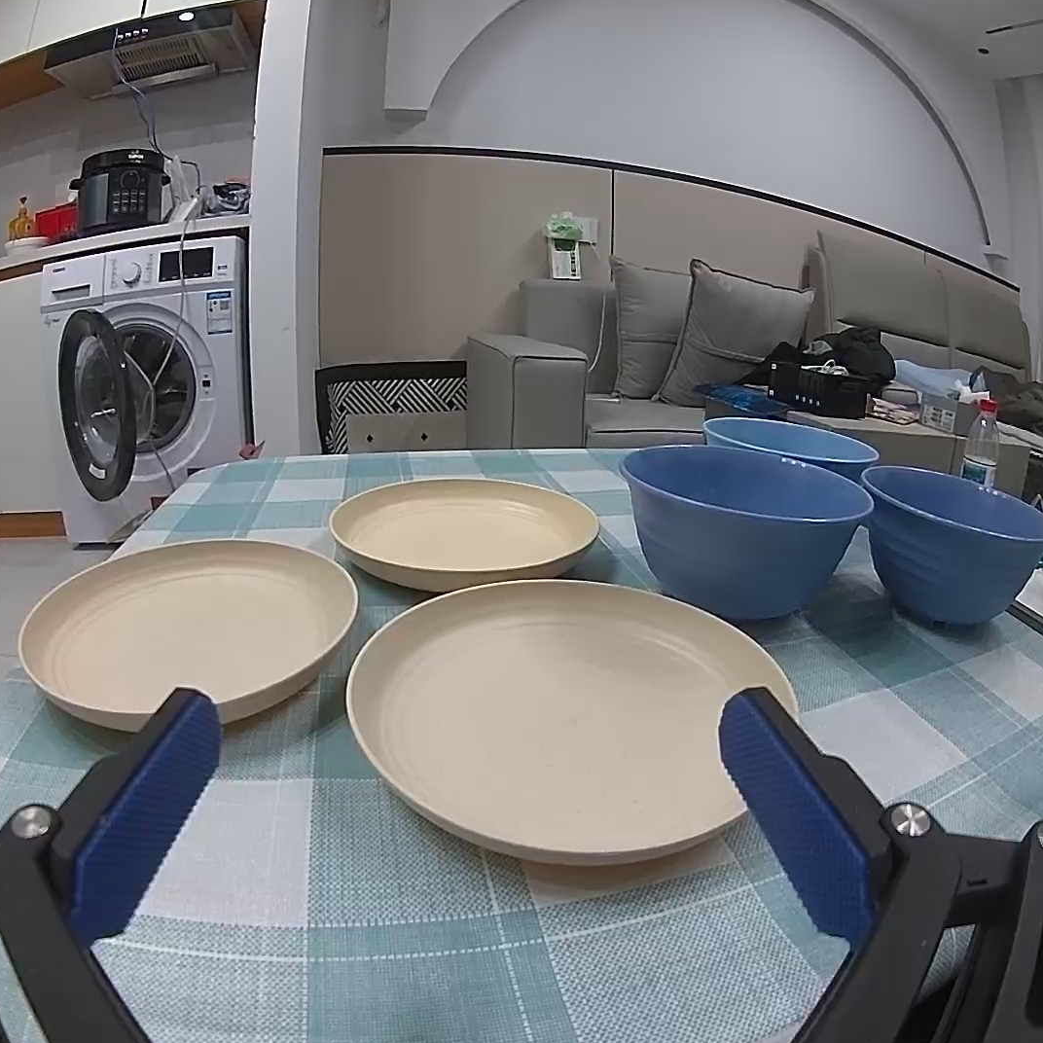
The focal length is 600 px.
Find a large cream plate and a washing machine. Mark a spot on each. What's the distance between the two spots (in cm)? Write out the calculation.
Large cream plate: pixel (429, 532), depth ~ 47.5 cm
Washing machine: pixel (143, 330), depth ~ 134.3 cm
Difference in the image plane ~ 97.3 cm
Depth difference = 134.3 - 47.5 = 86.8 cm
Distance = sqrt(difference in the image plane**2 + depth difference**2) = sqrt(97.3**2 + 86.8**2) = 130.4 cm
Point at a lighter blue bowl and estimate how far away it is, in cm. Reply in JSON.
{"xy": [743, 536], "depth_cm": 28.6}
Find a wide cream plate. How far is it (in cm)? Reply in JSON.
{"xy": [549, 721], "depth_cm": 25.4}
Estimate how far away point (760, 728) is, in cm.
9.2
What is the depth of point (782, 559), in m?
0.286
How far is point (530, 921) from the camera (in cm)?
16.0
